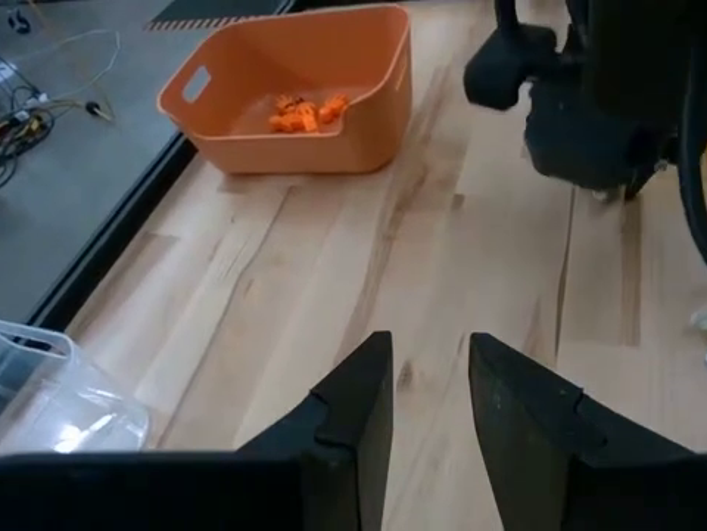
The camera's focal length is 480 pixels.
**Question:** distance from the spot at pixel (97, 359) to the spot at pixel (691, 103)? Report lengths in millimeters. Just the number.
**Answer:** 384

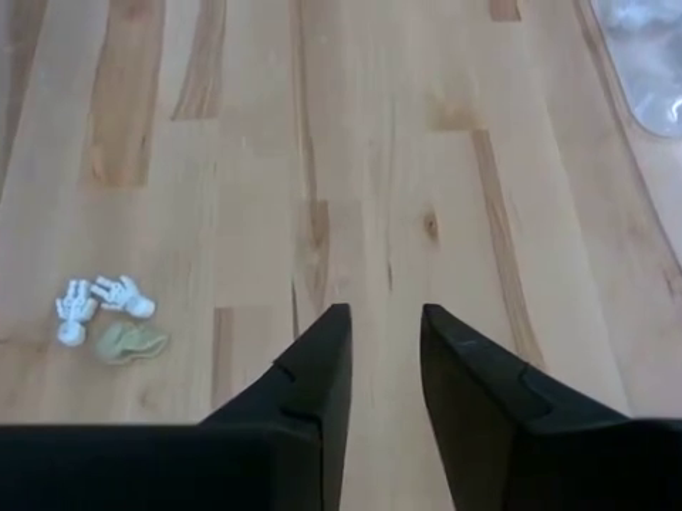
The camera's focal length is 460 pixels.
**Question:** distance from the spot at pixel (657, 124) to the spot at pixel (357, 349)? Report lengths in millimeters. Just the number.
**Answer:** 254

